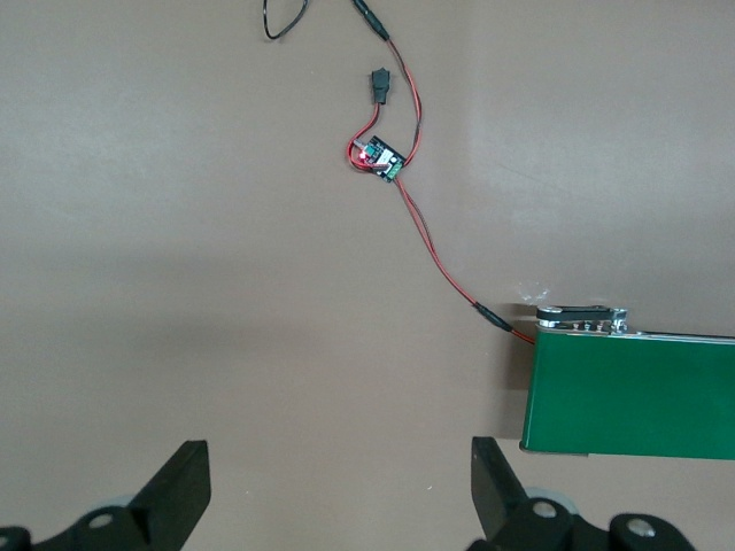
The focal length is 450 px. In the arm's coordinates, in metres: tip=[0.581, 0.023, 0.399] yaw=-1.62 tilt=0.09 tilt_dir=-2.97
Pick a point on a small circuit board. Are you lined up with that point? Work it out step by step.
Small circuit board: at (379, 154)
Going straight down, the gripper lands at: (356, 272)
Offset right in the image ~ 0.030 m
Offset up in the image ~ 0.145 m
Image right, in the arm's axes = (cos(yaw), sin(yaw)) = (cos(-1.62), sin(-1.62)) = (-0.049, -0.999)
Image up, in the arm's axes = (-sin(yaw), cos(yaw)) = (0.999, -0.049)
Move = offset right * image right + offset up * image up = 0.030 * (-0.049, -0.999) + 0.145 * (0.999, -0.049) = (0.143, -0.037) m
Goal = tip + move = (0.581, 0.023) + (0.143, -0.037) = (0.724, -0.014) m
Length of the move = sqrt(0.143**2 + (-0.037)**2) = 0.148 m
Lined up (within 0.02 m)? 0.148 >= 0.02, so no
